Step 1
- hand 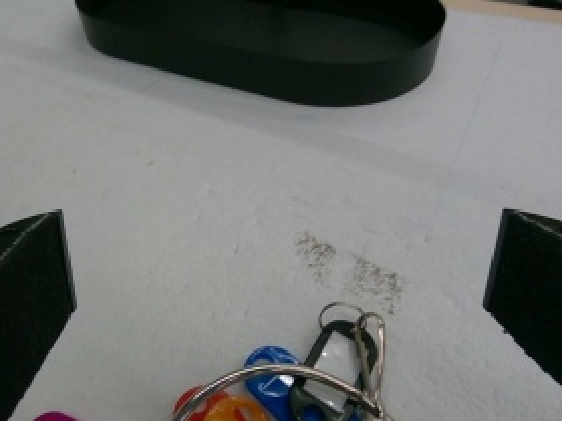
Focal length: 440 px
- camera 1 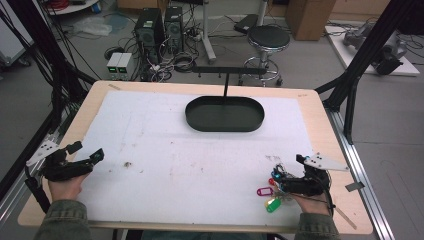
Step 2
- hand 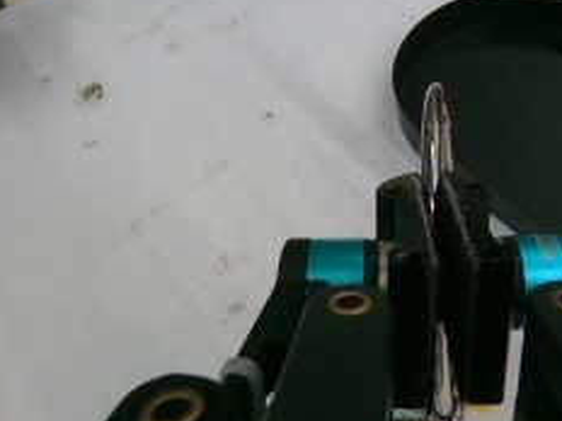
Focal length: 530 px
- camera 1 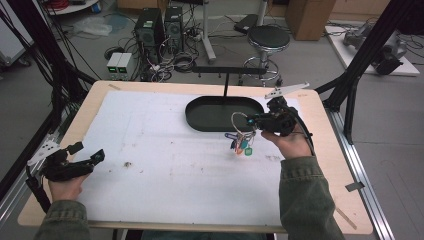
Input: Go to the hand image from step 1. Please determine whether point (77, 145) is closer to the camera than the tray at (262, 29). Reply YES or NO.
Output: YES
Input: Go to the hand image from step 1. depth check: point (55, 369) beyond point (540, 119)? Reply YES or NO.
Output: NO
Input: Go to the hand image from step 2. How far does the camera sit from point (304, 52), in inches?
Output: 16.0 inches
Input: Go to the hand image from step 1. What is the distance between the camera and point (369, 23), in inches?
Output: 14.2 inches
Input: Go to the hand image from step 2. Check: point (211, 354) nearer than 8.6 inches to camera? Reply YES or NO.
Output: NO
